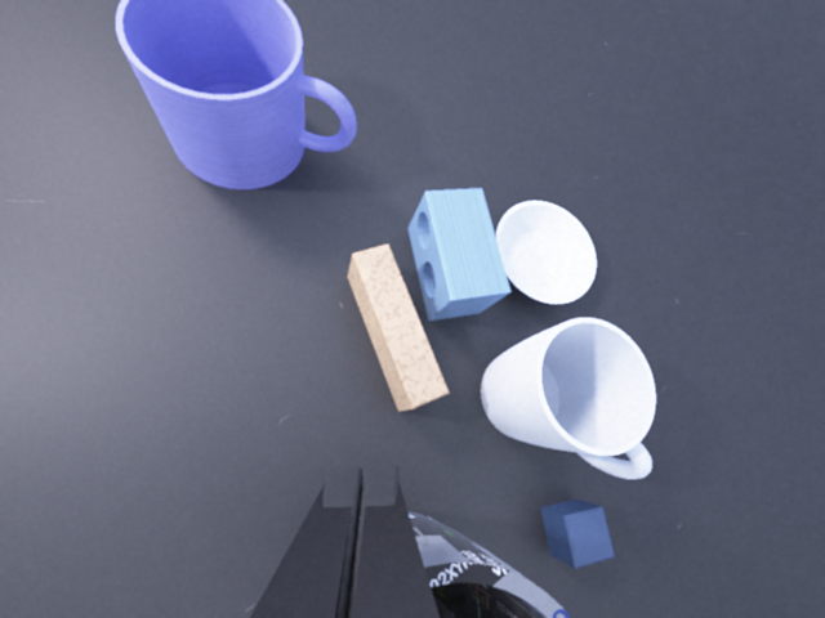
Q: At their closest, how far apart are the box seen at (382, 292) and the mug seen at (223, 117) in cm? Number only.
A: 7.8
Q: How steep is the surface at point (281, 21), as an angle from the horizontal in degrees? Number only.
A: 89
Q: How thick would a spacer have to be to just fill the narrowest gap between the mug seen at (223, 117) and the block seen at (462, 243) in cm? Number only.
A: 6.1
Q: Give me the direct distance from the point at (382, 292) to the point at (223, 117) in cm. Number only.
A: 12.8
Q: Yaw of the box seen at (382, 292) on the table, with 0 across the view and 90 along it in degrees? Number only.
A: 68
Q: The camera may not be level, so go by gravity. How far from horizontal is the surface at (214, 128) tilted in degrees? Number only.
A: 90
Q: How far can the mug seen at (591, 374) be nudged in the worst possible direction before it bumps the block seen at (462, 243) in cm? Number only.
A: 3.0
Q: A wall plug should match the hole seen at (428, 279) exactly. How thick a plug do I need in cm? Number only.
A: 2.5
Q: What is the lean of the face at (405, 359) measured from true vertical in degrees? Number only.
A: 90
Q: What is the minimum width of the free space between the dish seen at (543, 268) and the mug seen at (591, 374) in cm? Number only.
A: 3.2
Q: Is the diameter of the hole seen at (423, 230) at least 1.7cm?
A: Yes
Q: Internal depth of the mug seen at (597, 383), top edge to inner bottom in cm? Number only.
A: 7.8
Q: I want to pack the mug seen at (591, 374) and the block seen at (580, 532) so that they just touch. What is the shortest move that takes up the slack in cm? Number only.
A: 2.1
